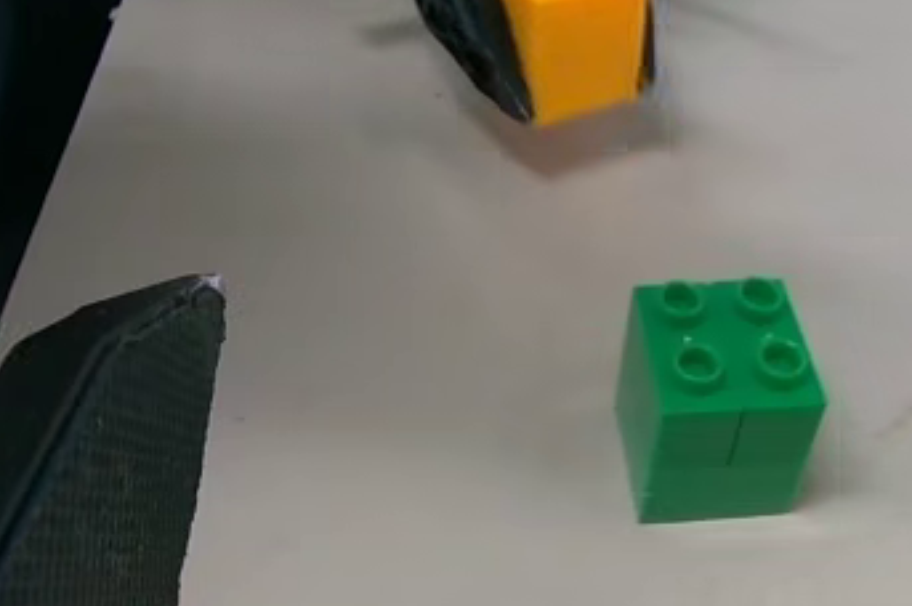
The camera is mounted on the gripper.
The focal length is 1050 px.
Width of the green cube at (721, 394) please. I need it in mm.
39 mm.
